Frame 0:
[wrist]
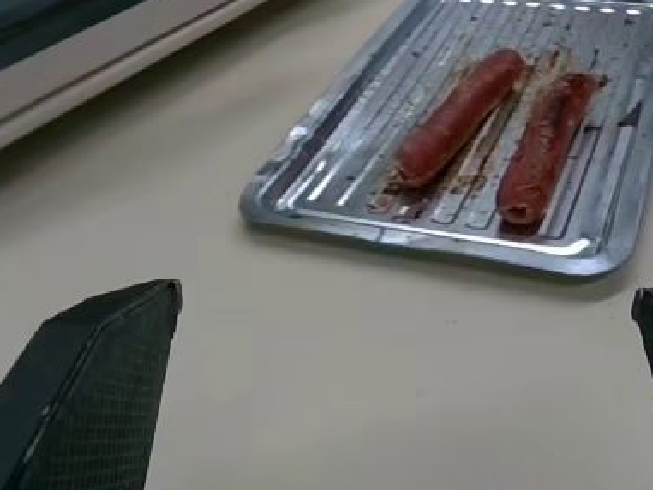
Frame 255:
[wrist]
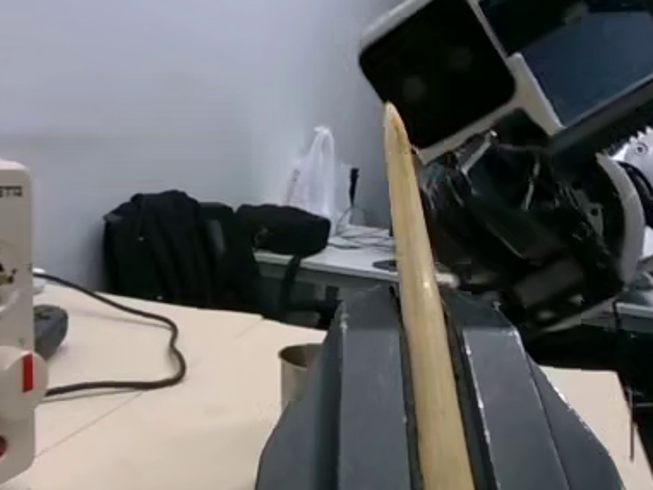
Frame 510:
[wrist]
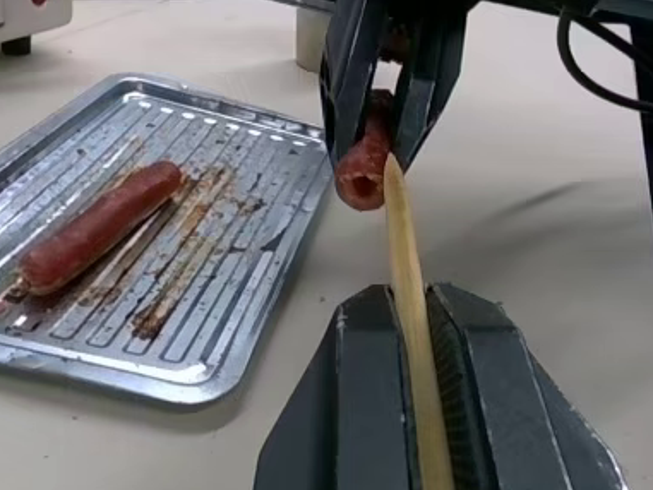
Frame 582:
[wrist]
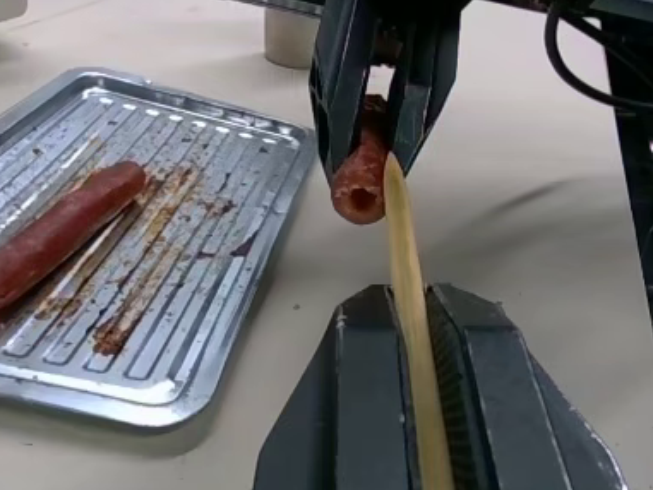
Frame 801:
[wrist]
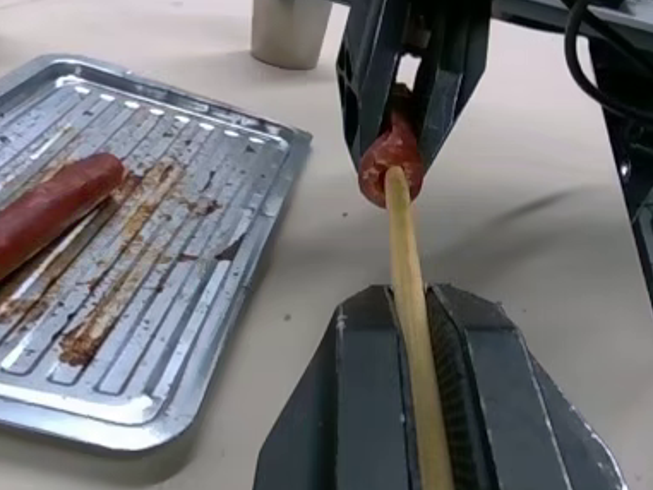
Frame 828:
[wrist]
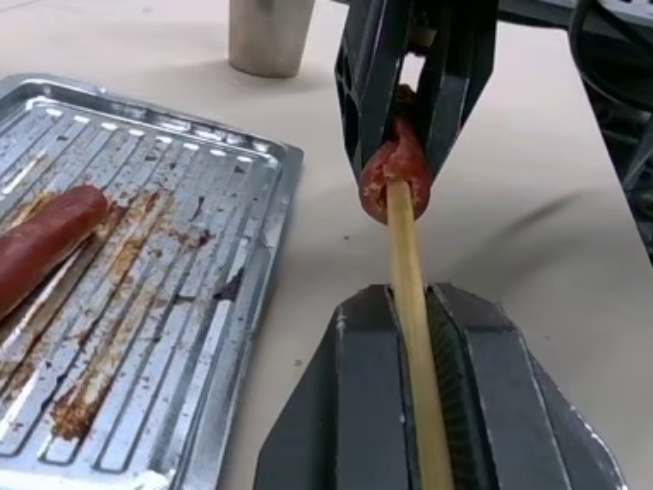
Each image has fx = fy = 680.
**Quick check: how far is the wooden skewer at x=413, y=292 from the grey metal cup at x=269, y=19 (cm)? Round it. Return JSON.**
{"answer_cm": 34}

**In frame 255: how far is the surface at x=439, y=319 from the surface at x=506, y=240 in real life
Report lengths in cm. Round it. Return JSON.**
{"answer_cm": 14}

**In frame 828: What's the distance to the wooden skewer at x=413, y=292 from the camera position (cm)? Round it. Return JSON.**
{"answer_cm": 10}

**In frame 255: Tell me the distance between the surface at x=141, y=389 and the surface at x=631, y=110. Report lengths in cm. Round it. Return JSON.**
{"answer_cm": 49}

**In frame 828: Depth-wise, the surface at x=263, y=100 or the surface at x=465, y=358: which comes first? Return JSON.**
{"answer": "surface at x=465, y=358"}

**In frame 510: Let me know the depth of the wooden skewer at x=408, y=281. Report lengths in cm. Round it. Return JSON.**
{"answer_cm": 11}

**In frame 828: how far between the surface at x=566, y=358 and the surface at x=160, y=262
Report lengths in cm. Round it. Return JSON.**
{"answer_cm": 14}

